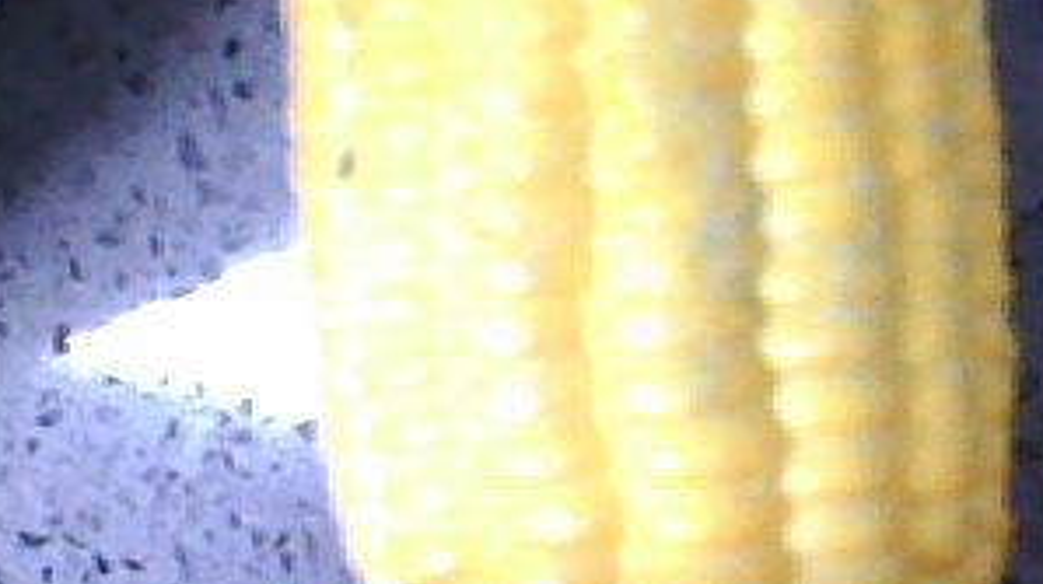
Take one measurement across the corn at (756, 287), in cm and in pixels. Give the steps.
Real size ≈ 3.9 cm
Edge pixels: (318, 315), (1003, 272)
Apparent size = √((1003 - 318)² + (315 - 272)²) = 686 px
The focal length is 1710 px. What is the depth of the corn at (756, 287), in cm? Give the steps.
Depth = focal length · real size / apparent size = 1710 · 3.9 / 686 = 9.7 cm
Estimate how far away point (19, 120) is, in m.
0.15
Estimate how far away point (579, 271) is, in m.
0.09
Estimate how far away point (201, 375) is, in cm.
15.2
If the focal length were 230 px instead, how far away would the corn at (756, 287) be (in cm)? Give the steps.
Depth = focal length · real size / apparent size = 230 · 3.9 / 686 = 1.3 cm
